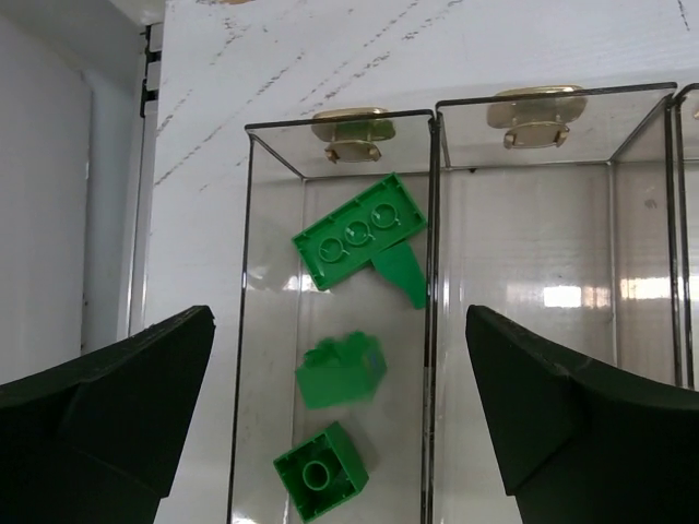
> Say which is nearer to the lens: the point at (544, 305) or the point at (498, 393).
the point at (498, 393)
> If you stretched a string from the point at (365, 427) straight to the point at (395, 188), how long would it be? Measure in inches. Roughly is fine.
5 inches
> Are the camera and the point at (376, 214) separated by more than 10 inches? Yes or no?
no
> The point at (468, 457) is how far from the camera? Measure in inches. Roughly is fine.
8 inches
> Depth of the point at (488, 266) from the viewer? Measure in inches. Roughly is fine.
8 inches
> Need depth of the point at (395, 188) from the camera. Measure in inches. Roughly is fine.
8 inches
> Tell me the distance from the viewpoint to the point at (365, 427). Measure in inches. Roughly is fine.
8 inches
